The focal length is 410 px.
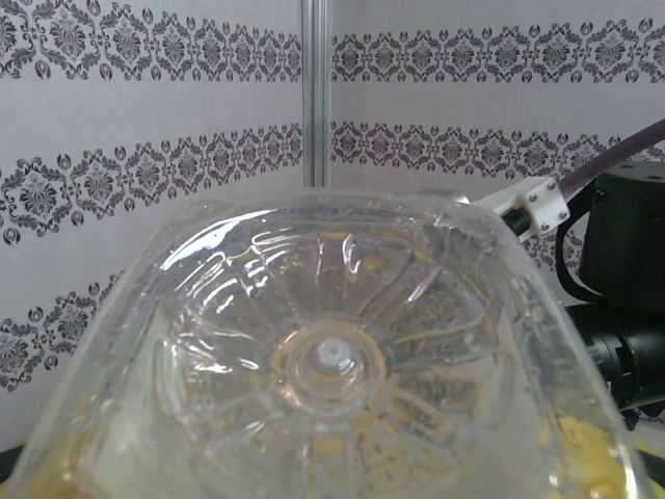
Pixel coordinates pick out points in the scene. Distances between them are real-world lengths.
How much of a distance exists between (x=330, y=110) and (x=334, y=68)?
68 mm

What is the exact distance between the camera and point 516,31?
53.7 cm

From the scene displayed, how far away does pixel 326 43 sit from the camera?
65.9 cm

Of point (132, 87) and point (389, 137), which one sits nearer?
point (132, 87)

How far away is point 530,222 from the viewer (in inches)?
6.62

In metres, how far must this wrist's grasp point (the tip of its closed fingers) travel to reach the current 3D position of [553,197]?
0.13

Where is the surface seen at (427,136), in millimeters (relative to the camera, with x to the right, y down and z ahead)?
(160, -182, 641)

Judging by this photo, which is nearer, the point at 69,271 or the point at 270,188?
the point at 69,271

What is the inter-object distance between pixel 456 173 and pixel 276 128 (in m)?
0.29

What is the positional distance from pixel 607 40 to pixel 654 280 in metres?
0.46

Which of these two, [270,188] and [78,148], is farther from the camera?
[270,188]

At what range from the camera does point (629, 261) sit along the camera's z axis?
187 millimetres

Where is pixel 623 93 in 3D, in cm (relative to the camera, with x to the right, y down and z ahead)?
(37.4, -20.0, 50.6)

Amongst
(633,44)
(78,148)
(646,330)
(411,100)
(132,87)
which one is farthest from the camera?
(411,100)

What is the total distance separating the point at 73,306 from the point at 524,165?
1.970 feet

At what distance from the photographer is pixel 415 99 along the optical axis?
631 mm

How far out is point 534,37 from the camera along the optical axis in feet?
1.74

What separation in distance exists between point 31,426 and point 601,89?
2.480 ft

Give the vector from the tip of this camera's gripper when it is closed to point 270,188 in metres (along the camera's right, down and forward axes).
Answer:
(-0.090, -0.138, 0.571)

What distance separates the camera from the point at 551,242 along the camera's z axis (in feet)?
1.99

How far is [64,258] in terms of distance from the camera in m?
0.40

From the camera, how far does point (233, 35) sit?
533 millimetres

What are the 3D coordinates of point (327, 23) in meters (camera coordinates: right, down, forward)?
(0.004, -0.367, 0.649)

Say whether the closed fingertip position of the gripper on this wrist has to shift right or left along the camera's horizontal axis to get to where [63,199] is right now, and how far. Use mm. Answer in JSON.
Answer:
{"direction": "left", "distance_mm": 250}

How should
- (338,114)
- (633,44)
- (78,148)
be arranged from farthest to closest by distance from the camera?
1. (338,114)
2. (633,44)
3. (78,148)

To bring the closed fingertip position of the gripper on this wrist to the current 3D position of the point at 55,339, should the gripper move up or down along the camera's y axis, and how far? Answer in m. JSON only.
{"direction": "down", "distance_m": 0.052}

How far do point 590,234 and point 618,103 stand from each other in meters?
0.43
